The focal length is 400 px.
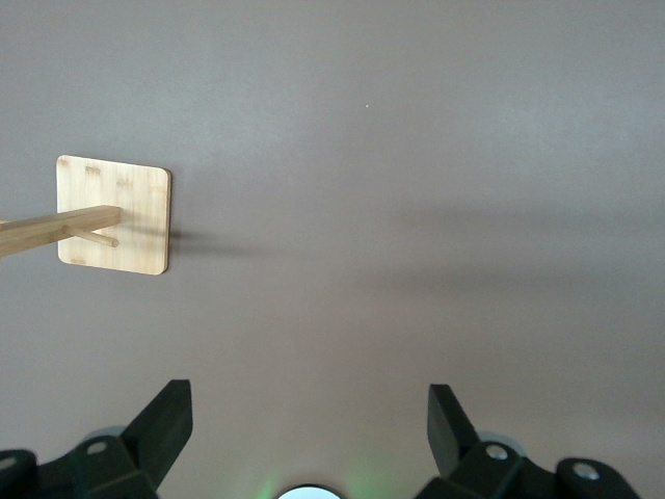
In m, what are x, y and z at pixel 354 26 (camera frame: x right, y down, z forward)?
(0.026, -0.309, 0.544)

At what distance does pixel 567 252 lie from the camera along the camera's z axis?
61.2 cm

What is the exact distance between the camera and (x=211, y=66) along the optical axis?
1.821ft

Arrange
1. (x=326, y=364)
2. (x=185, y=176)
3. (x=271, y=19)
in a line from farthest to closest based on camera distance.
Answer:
(x=326, y=364) → (x=185, y=176) → (x=271, y=19)

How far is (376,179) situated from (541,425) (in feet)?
1.647

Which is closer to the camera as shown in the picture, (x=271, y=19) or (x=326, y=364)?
(x=271, y=19)

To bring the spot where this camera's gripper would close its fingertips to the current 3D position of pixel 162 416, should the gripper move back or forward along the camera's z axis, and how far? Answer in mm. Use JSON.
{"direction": "back", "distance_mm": 37}

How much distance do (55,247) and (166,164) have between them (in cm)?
22.1

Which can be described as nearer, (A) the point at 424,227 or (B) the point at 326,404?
(A) the point at 424,227

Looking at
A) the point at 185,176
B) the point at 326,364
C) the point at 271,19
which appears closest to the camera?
the point at 271,19

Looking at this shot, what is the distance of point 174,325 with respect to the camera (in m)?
0.638

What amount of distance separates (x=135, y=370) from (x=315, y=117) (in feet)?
1.621

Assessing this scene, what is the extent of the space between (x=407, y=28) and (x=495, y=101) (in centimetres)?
15.8

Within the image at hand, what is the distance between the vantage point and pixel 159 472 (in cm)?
12.7

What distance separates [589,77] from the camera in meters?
0.558

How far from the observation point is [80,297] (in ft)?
2.063

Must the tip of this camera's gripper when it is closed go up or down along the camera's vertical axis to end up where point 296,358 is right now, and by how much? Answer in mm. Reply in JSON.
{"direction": "down", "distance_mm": 106}

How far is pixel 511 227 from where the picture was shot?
0.604 meters

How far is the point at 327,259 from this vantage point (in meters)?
0.615

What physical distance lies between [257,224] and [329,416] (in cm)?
34.2

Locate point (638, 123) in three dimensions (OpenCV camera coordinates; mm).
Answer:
(433, -187, 571)

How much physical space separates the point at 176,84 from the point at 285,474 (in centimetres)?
65.2

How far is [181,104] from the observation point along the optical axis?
0.566m

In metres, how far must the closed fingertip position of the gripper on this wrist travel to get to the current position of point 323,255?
0.453

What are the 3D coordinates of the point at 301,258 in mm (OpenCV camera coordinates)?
(-52, 7, 614)

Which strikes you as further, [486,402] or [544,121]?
[486,402]

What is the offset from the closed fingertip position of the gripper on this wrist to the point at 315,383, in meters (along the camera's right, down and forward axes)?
(-0.023, 0.149, 0.496)
